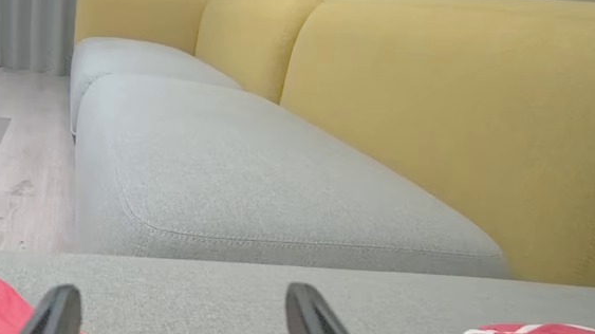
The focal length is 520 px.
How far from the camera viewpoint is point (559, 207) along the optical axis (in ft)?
2.575

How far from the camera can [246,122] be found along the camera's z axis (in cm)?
105.3

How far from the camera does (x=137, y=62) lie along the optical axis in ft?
5.887

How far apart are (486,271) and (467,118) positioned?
0.318 metres

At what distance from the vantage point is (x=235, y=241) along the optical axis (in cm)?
58.5

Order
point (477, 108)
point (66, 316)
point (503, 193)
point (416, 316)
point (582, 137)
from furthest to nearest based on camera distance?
point (477, 108), point (503, 193), point (582, 137), point (416, 316), point (66, 316)

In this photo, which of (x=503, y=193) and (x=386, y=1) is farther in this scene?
(x=386, y=1)

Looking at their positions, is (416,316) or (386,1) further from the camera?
(386,1)

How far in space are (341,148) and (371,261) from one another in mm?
421

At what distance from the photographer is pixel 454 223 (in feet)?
2.585

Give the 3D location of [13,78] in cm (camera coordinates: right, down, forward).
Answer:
(-165.3, -54.6, 290.3)

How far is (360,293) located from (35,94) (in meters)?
2.634

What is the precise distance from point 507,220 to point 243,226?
1.458 feet

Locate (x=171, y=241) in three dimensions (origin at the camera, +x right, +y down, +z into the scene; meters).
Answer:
(-0.136, 0.081, 0.557)

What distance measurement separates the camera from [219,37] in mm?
2399

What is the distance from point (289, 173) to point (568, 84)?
399 mm

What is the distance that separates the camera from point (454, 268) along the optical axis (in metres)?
0.714

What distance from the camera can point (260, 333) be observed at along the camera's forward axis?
1.030 feet

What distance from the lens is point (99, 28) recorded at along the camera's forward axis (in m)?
2.658

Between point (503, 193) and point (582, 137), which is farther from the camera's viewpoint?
point (503, 193)

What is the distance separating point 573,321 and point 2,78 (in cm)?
312.8

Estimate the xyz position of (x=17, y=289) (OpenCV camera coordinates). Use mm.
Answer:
(-179, 76, 300)

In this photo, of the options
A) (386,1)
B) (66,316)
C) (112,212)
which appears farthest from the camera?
(386,1)
